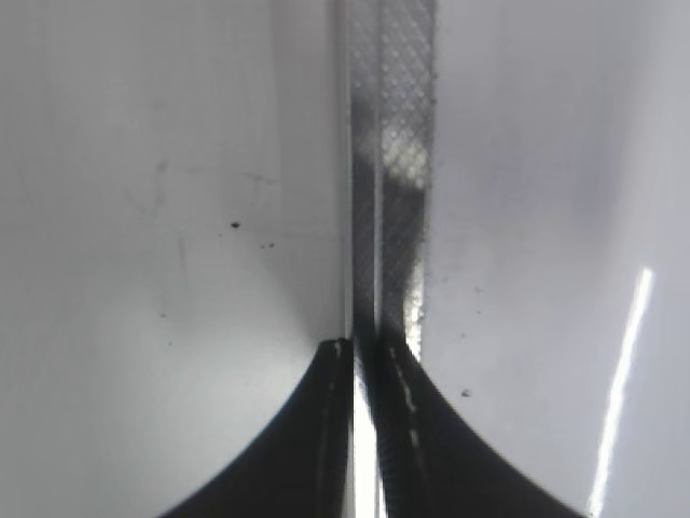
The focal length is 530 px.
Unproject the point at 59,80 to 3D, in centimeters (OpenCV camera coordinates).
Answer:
(-4.9, -2.8, 9.3)

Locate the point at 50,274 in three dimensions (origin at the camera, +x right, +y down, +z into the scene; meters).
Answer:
(-0.058, 0.006, 0.105)

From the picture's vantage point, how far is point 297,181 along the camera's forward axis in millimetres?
100

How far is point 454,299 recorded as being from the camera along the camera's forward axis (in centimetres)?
11.0

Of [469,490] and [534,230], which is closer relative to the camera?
[469,490]

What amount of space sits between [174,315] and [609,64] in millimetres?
98

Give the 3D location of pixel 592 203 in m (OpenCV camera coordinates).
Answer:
(0.051, -0.008, 0.109)

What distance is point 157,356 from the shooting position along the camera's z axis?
0.371ft

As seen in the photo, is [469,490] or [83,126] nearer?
[469,490]

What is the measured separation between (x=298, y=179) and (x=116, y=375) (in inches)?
2.29

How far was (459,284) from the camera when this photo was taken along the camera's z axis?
0.109 m

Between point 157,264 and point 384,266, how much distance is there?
0.045m

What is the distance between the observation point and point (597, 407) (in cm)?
12.8

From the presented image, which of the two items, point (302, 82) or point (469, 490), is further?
point (302, 82)

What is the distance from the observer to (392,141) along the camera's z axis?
0.321ft

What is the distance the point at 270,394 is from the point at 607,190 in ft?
0.276

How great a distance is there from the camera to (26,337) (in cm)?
10.9

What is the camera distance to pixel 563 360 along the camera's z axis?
4.74 inches

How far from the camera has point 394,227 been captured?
0.104 m

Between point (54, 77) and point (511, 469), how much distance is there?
3.77 inches
